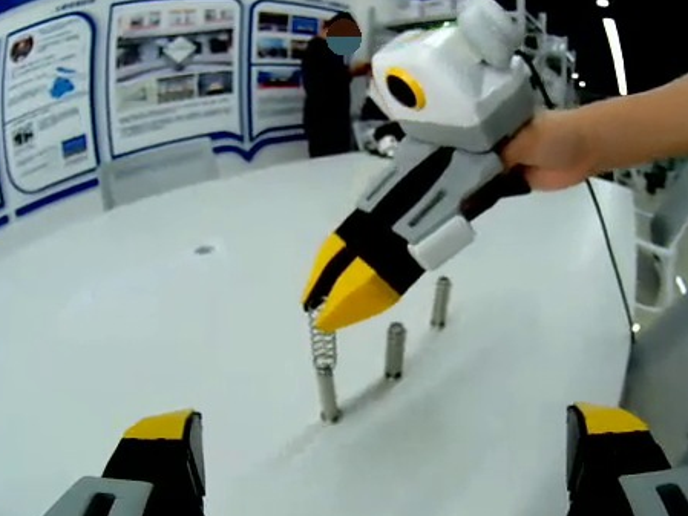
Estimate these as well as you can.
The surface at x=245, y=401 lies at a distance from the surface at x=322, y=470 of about 0.09 metres.
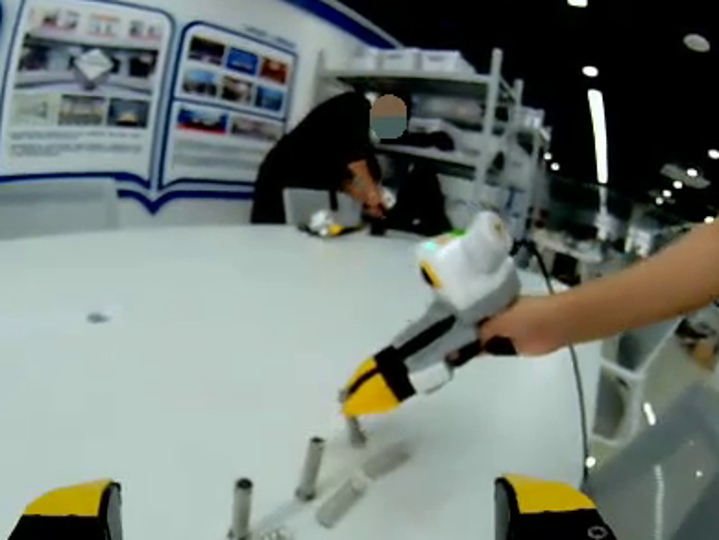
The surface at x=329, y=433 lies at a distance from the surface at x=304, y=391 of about 0.08 metres.
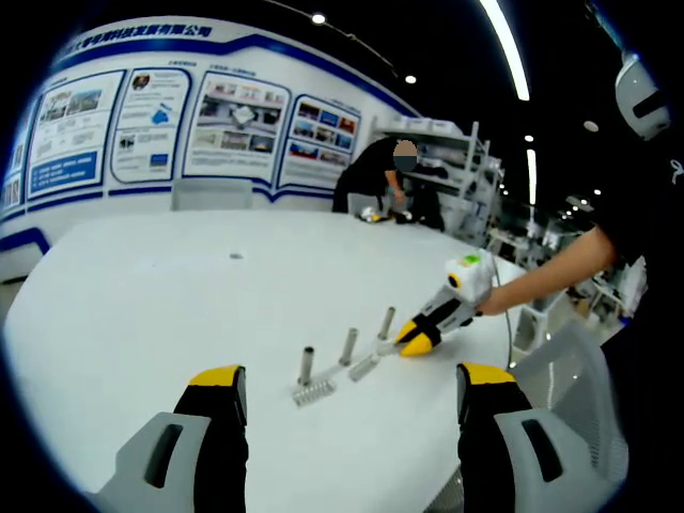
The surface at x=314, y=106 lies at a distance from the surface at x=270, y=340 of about 2.57 metres.
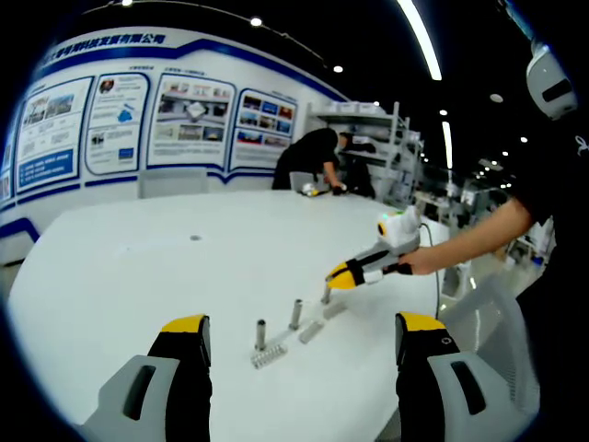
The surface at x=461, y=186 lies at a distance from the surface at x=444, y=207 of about 0.80 metres.
